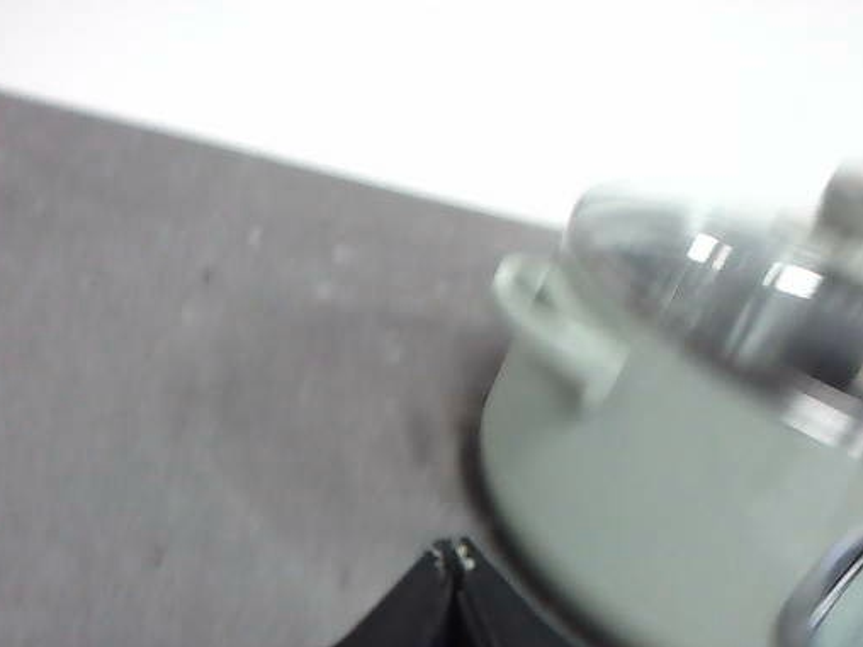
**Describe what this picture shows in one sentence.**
A blurry, tilted view of a pale grey-green pot with a clear lid on a grey-brown surface, with a dark gripper tip at the bottom edge.

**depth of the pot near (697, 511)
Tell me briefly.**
Close to 27.9 centimetres.

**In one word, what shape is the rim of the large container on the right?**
Round

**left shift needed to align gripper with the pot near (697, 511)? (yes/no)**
No

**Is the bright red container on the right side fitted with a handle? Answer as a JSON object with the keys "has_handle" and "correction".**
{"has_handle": true, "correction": "The container is pale grey-green, not bright red."}

